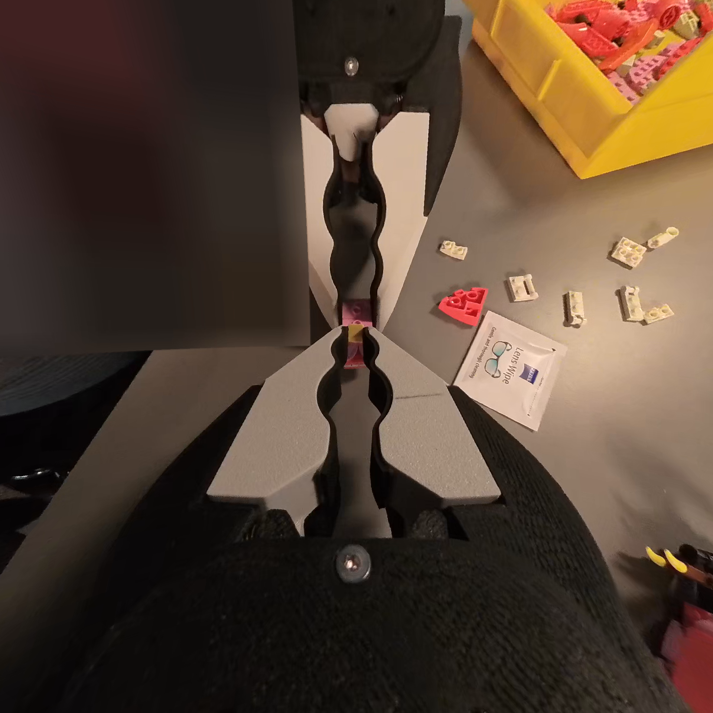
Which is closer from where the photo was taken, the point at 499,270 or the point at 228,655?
the point at 228,655

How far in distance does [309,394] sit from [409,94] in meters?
0.130

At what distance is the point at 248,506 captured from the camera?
0.064m

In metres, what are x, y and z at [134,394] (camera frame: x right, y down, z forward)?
(-0.125, 0.022, 0.169)

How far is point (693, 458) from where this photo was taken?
158 mm

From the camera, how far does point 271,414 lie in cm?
8.5

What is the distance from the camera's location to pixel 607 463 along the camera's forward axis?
0.517ft

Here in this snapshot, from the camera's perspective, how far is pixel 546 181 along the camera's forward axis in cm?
22.0

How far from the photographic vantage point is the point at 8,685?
0.128m

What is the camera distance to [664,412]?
16.6cm

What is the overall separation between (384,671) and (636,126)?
0.277 m

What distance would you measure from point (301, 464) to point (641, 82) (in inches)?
15.09

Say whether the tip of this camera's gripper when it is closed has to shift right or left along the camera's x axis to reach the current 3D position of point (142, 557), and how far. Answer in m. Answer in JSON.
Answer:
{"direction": "left", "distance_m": 0.039}

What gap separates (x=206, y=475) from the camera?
0.069 metres

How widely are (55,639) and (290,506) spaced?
0.165 metres

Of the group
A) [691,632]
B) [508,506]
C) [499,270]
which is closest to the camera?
[508,506]

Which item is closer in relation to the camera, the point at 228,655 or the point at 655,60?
the point at 228,655

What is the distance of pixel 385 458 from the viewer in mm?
72

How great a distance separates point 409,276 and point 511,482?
0.151 m

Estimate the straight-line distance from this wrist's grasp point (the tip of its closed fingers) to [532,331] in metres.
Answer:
0.108

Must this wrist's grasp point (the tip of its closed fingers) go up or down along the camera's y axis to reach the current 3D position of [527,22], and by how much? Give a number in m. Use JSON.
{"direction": "up", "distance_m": 0.209}

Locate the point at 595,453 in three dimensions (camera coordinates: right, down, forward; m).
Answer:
(0.127, 0.052, 0.159)

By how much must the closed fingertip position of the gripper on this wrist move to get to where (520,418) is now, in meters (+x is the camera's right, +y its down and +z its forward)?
(0.091, 0.048, 0.011)

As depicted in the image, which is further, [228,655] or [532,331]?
[532,331]

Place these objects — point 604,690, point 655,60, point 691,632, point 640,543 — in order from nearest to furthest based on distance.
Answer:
point 604,690 → point 691,632 → point 640,543 → point 655,60

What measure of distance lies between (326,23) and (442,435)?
0.512 ft

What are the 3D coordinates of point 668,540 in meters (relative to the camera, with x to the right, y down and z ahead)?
(0.153, 0.090, 0.146)
